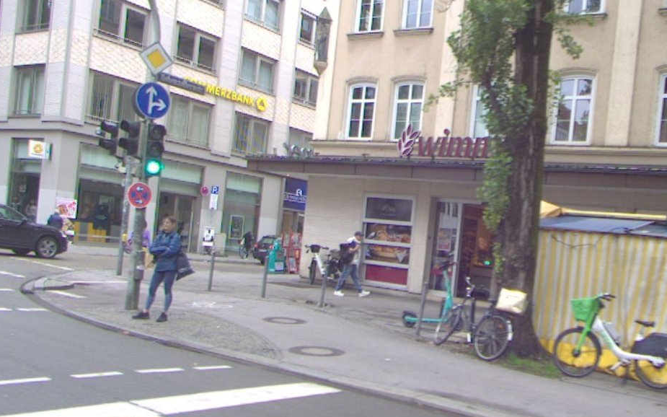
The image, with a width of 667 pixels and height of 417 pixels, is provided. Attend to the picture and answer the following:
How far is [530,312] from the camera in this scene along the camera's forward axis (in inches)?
414

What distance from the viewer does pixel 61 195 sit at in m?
33.1

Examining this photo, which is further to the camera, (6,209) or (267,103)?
(267,103)

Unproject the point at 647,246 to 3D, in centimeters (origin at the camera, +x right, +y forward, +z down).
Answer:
(466, 998, 52)

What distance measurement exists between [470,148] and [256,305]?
6725mm

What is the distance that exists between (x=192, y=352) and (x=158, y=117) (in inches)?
187

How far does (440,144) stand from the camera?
19.8m

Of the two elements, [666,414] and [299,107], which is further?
[299,107]

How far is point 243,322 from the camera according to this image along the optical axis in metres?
12.6

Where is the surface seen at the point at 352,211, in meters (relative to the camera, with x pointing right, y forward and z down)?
(0.65, 21.82, 0.10)

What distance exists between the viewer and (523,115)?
10.5m

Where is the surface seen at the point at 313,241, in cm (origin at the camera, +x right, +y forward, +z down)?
(-56, 2278, 101)

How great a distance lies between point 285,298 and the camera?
17.5 metres

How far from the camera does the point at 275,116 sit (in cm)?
4181

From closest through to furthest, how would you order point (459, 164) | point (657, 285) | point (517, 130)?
point (657, 285) < point (517, 130) < point (459, 164)

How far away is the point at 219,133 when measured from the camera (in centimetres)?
3903

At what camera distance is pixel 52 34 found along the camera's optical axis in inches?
1334

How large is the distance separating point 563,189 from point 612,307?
25.1 feet

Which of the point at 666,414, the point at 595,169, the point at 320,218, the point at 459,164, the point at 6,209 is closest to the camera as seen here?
the point at 666,414

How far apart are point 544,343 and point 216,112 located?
30040 millimetres

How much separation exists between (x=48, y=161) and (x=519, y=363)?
1098 inches

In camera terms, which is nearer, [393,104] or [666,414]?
[666,414]

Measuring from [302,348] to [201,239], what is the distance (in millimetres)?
29154
